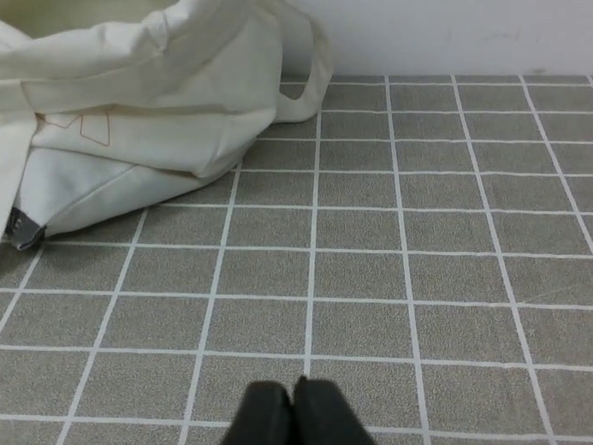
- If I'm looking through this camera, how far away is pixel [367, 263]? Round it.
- approx. 0.41 m
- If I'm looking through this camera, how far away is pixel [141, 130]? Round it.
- approx. 0.40 m
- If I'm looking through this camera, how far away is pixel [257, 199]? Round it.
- approx. 0.46 m
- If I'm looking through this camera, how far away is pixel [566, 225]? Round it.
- approx. 0.43 m
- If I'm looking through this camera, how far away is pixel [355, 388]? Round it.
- approx. 0.33 m
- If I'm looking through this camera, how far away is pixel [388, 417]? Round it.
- approx. 0.32 m
